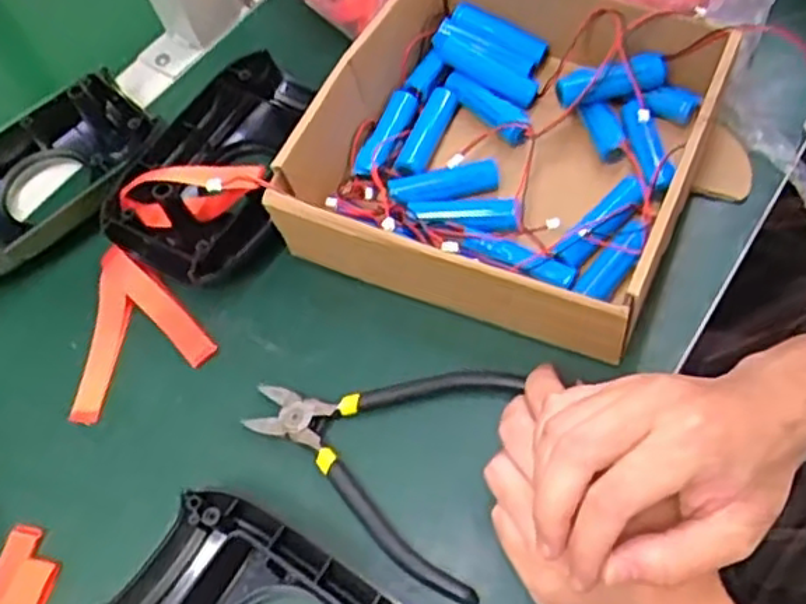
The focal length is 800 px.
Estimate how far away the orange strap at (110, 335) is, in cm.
45.2
